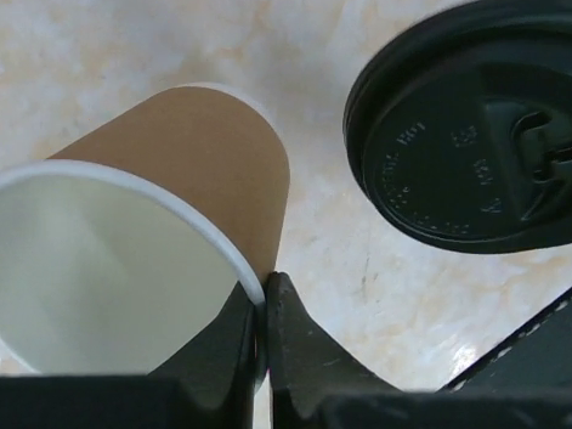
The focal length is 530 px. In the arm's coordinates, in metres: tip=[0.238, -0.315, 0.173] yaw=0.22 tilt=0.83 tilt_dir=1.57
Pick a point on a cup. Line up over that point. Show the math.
Cup: at (117, 235)
Where the gripper would land: (201, 234)
Gap right in the picture: about -0.042 m
Gap up in the picture: about 0.011 m
Picture right, in the arm's axes = (cos(yaw), sin(yaw)) = (cos(0.22), sin(0.22)) = (0.976, 0.218)
Picture up, in the arm's axes = (-sin(yaw), cos(yaw)) = (-0.218, 0.976)
Move = gap right * picture right + gap up * picture up = -0.042 * (0.976, 0.218) + 0.011 * (-0.218, 0.976) = (-0.043, 0.002) m
Target = tip + move = (0.238, -0.315) + (-0.043, 0.002) = (0.195, -0.313) m
Length of the move = sqrt((-0.043)^2 + 0.002^2) = 0.043 m
Already lined up (within 0.02 m)? 0.043 >= 0.02, so no
